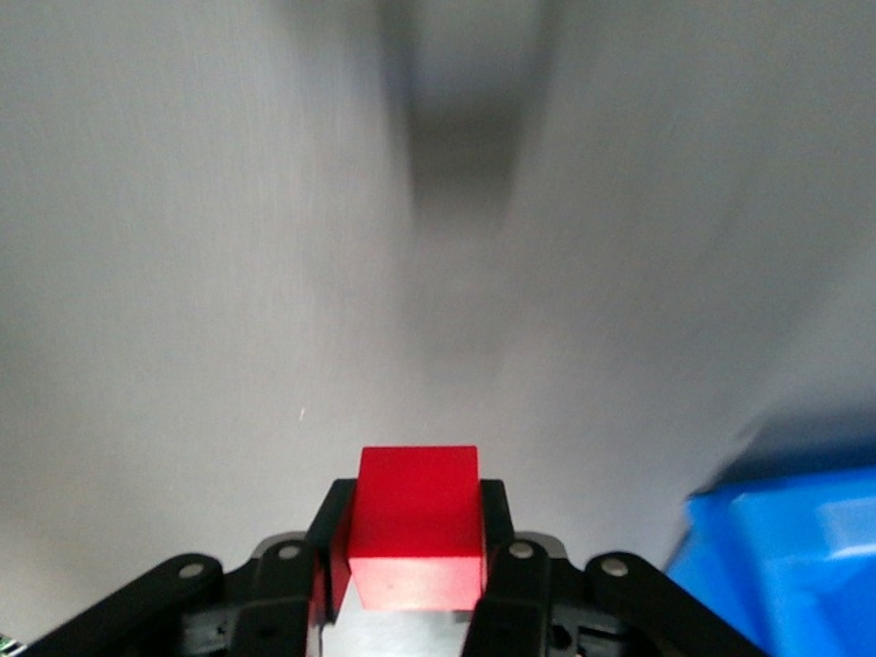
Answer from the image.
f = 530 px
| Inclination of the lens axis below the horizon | 45 degrees |
